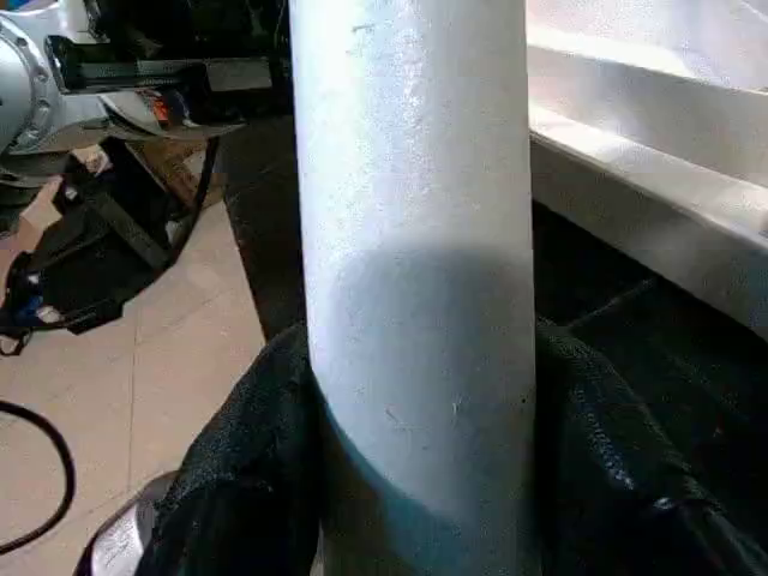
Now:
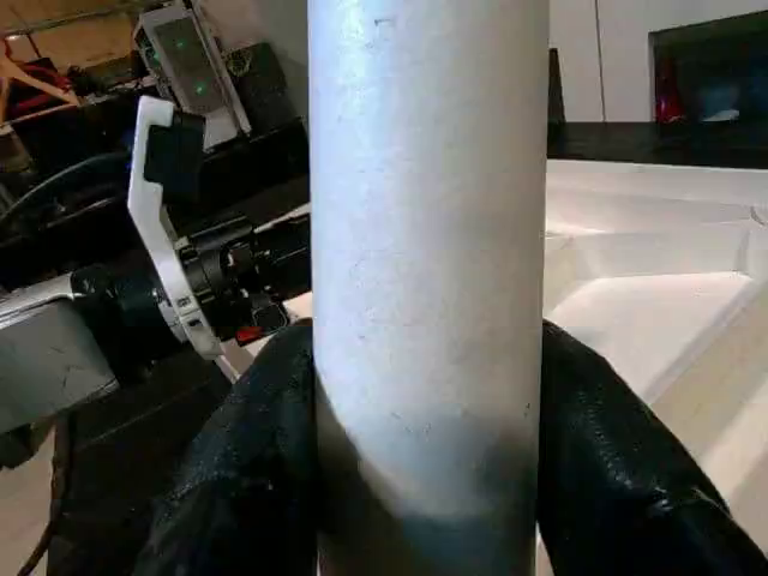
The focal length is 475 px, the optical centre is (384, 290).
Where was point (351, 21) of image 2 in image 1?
moved
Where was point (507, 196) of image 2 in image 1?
moved
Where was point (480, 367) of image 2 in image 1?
moved
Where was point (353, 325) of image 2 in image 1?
moved
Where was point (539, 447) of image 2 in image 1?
on the gripper
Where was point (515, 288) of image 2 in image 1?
moved
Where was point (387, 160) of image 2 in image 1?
moved
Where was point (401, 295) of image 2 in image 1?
moved
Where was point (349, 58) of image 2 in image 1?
moved
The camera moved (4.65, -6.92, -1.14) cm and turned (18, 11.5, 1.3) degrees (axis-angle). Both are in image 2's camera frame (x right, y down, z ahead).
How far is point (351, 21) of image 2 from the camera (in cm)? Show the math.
In image 1: it moved, so can't triangulate
Depth ≈ 7.0 cm
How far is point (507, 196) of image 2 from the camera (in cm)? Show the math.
In image 1: it moved, so can't triangulate
Depth ≈ 7.2 cm
